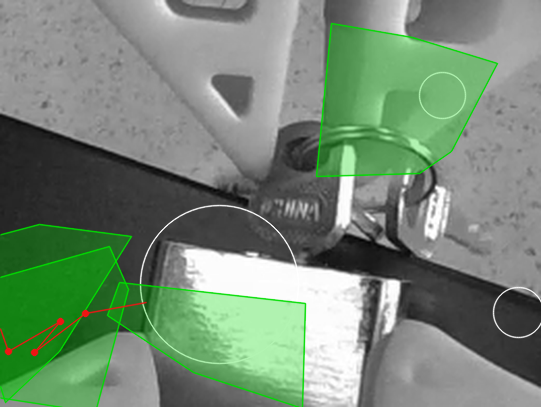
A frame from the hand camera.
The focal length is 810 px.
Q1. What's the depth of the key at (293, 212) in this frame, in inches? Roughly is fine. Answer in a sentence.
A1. It's roughly 4 inches from the lens.

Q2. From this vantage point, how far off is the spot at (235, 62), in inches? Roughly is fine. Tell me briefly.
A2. Estimated at 4 inches.

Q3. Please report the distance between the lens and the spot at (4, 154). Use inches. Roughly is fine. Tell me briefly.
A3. Looks like 5 inches.

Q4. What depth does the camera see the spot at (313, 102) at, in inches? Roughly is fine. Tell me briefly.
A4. 12 inches from the camera.

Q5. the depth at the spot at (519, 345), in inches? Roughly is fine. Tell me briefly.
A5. Close to 4 inches.

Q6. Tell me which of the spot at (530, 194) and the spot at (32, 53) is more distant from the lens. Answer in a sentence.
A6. That would be the spot at (32, 53).

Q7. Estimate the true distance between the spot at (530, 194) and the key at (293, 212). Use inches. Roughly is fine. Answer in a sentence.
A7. That's roughly 8 inches.

